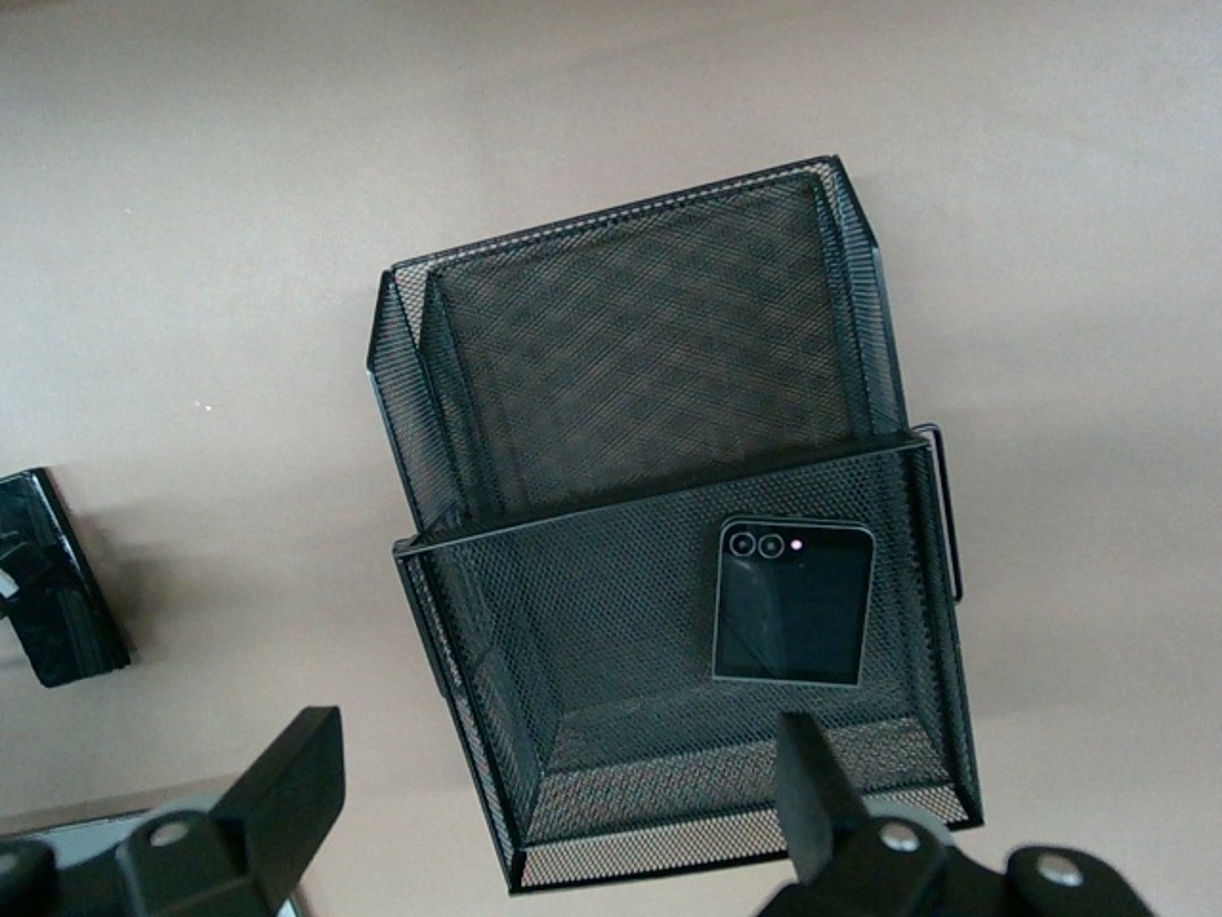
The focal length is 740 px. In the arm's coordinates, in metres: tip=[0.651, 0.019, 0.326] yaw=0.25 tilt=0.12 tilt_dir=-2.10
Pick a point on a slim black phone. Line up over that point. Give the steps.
Slim black phone: pixel (791, 574)
Where the gripper would land: (624, 504)
Offset right in the image ~ 0.079 m
Offset up in the image ~ -0.031 m
Image right, in the arm's axes = (cos(yaw), sin(yaw)) = (cos(0.25), sin(0.25)) = (0.969, 0.247)
Image up, in the arm's axes = (-sin(yaw), cos(yaw)) = (-0.247, 0.969)
Move = offset right * image right + offset up * image up = 0.079 * (0.969, 0.247) + (-0.031) * (-0.247, 0.969) = (0.084, -0.011) m
Target = tip + move = (0.651, 0.019) + (0.084, -0.011) = (0.735, 0.008) m
Distance to move = sqrt(0.084**2 + (-0.011)**2) = 0.085 m
Lined up before the move (within 0.02 m)? 0.085 >= 0.02, so no
